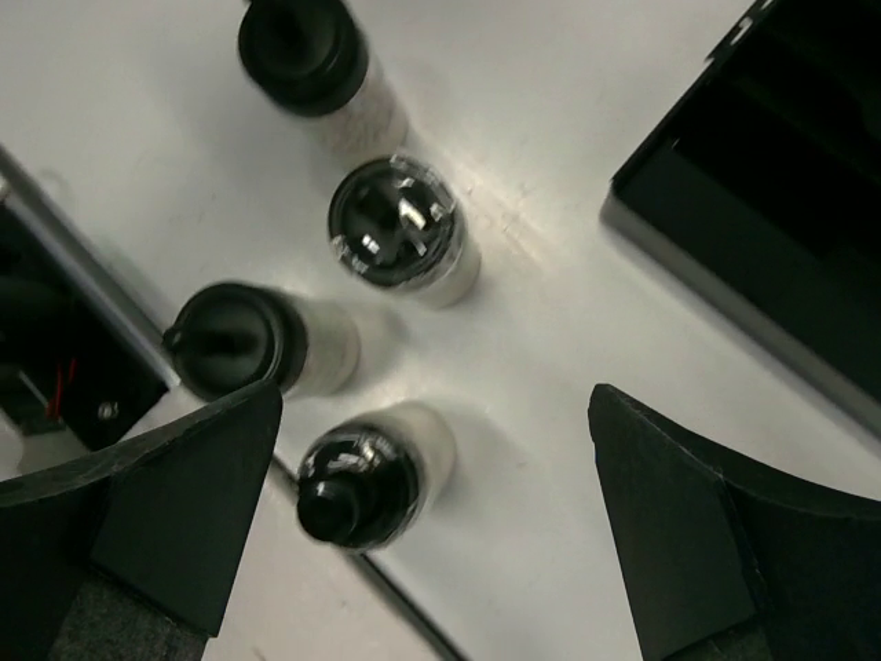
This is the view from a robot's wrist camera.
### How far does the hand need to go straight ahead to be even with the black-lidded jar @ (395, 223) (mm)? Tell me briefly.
111 mm from the fingertips.

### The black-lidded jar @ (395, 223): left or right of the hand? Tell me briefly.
Hmm, left.

